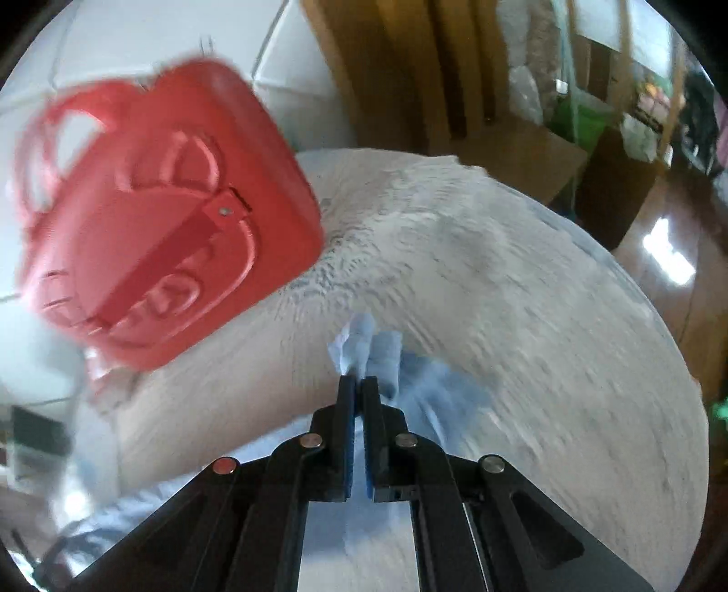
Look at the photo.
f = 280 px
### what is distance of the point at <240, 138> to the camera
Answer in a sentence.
The camera is separated from the point at <240, 138> by 14.3 cm.

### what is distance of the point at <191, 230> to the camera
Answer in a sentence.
The camera is separated from the point at <191, 230> by 17.3 cm.

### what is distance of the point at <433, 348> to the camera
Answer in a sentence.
The camera is separated from the point at <433, 348> by 21.3 cm.

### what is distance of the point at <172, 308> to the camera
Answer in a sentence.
The camera is separated from the point at <172, 308> by 21.5 cm.

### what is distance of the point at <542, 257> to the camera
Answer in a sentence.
The camera is separated from the point at <542, 257> by 21.5 cm.

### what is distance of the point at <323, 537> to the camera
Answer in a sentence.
The camera is separated from the point at <323, 537> by 17.0 cm.

